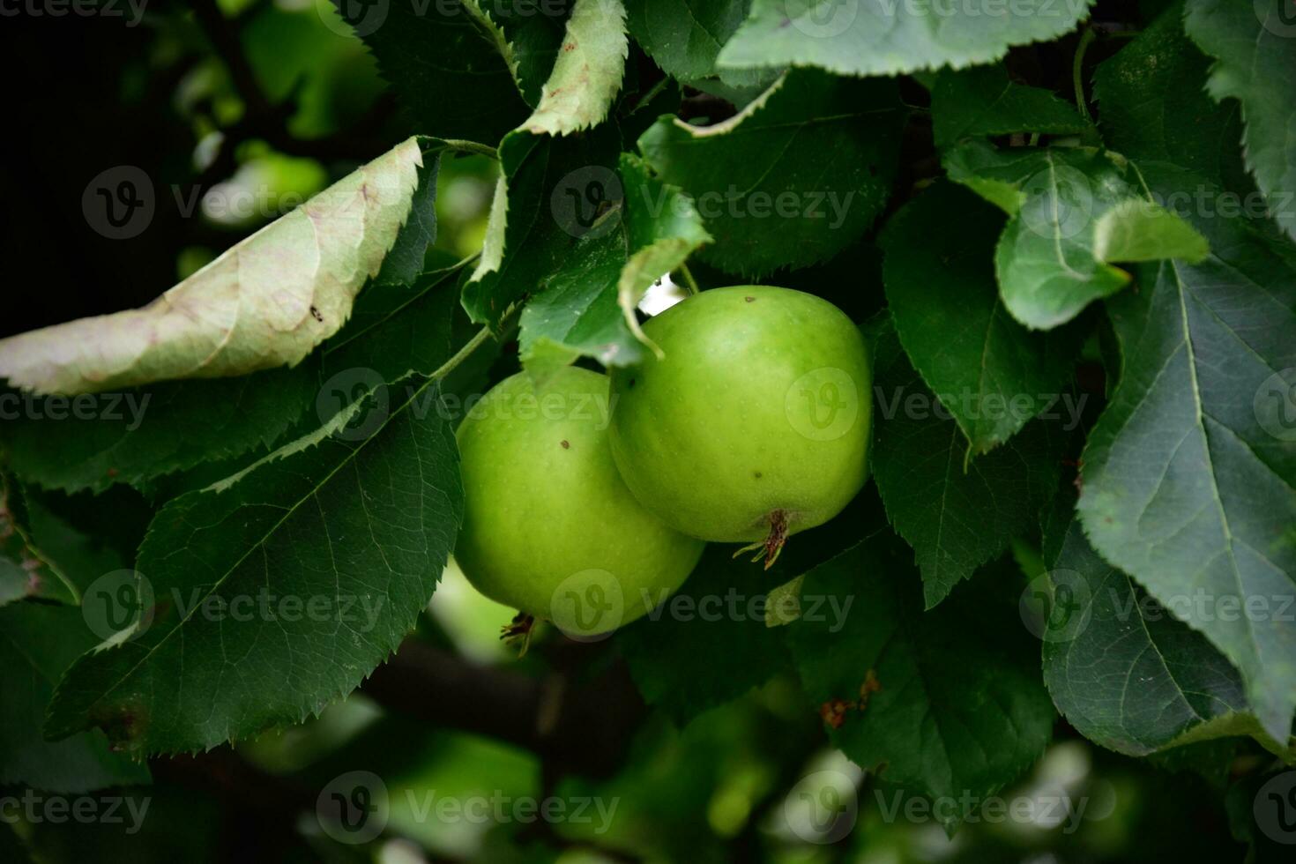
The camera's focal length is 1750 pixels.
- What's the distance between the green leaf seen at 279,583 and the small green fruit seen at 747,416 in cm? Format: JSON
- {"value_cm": 9.7}
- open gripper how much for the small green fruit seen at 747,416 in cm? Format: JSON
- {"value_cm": 4.9}
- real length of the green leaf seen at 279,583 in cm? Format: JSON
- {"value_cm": 9.5}
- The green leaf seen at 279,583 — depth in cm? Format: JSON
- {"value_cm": 33.2}
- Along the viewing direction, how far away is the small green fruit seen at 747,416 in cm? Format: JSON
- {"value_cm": 30.4}
